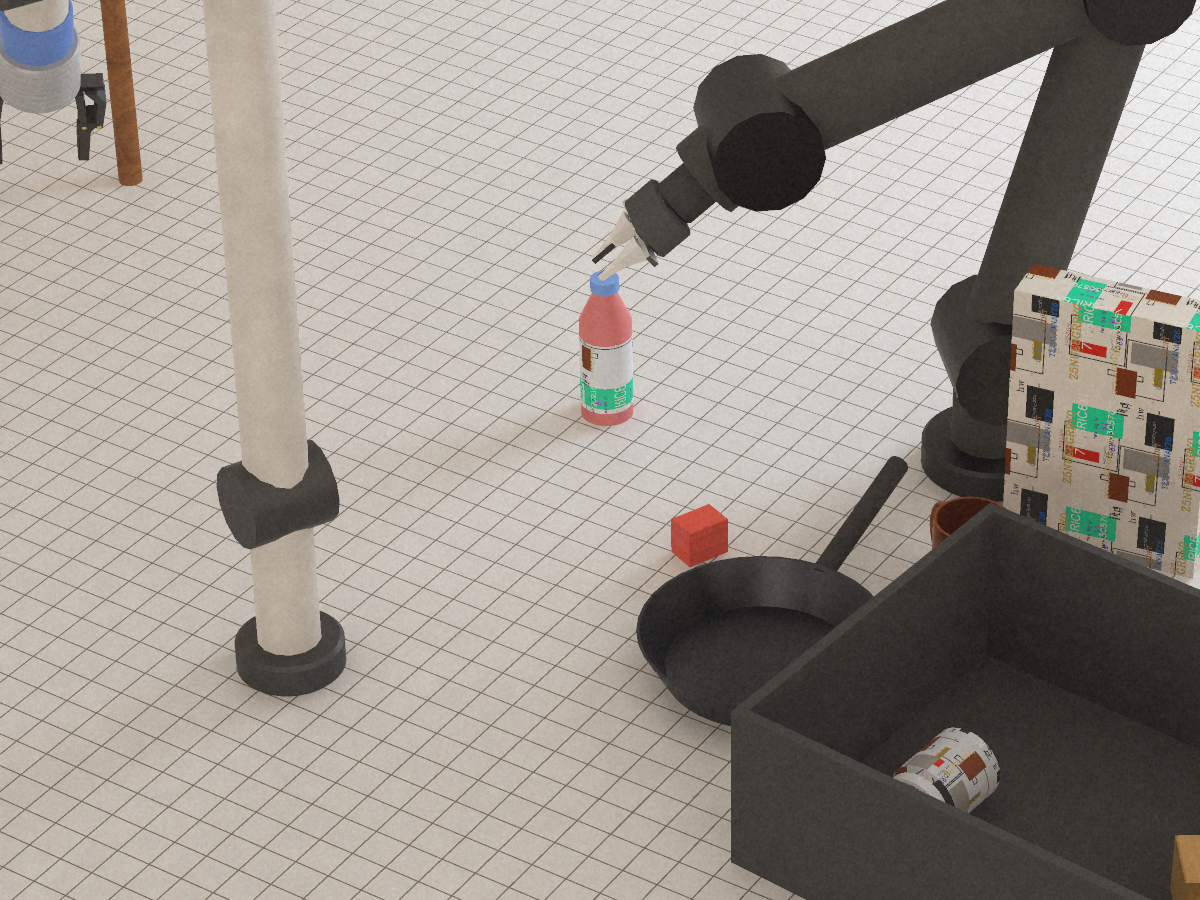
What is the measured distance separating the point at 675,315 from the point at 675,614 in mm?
578

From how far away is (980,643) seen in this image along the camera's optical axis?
11.611ft

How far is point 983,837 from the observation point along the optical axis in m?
3.087

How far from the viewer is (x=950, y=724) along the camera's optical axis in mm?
3471

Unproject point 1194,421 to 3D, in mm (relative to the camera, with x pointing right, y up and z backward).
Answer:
(569, 27, -3562)

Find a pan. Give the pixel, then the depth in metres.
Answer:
(753, 614), 3.617 metres

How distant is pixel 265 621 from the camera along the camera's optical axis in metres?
3.510

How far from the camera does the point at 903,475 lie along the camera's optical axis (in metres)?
3.711

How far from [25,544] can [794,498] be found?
778 mm

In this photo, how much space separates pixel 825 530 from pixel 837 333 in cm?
37.2

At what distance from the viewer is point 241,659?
3529 millimetres

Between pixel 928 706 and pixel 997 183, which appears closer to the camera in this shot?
pixel 928 706

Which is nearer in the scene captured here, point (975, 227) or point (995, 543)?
point (995, 543)

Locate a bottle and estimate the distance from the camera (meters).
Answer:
(606, 355), 3.855 meters

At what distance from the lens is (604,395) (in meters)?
3.883

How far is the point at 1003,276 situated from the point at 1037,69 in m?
0.927

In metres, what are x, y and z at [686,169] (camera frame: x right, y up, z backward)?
(0.083, 0.270, -3.588)

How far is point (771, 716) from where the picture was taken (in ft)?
10.695

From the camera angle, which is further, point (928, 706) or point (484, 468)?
point (484, 468)
